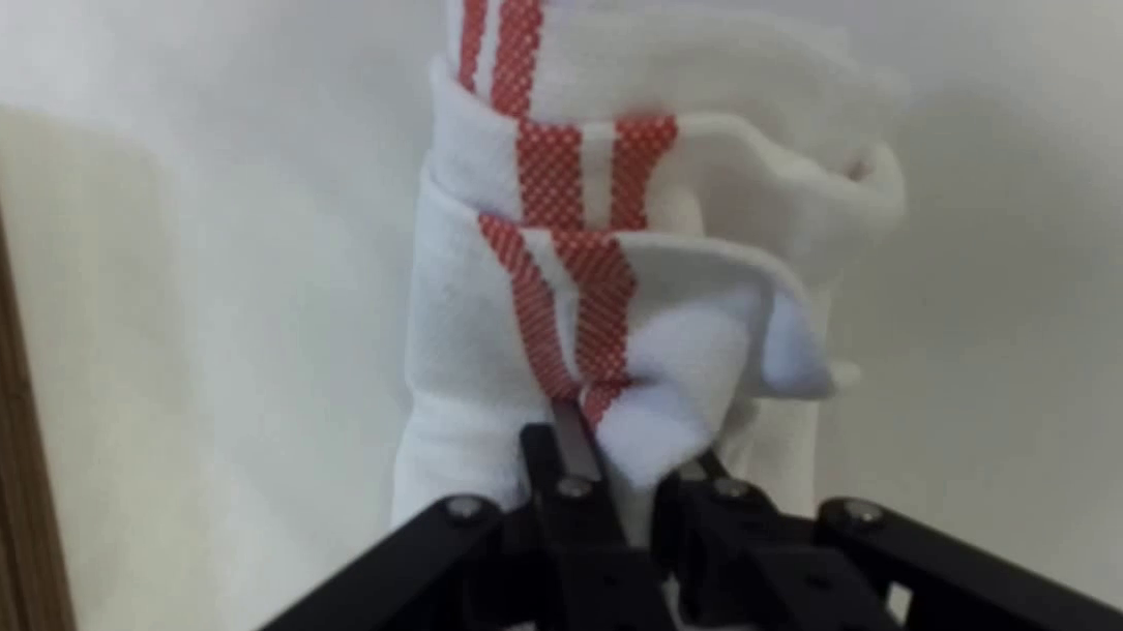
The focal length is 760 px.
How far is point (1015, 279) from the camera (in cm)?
16.8
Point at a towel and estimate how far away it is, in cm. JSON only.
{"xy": [662, 182], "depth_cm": 13.2}
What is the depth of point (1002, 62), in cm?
16.1
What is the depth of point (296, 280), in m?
0.186
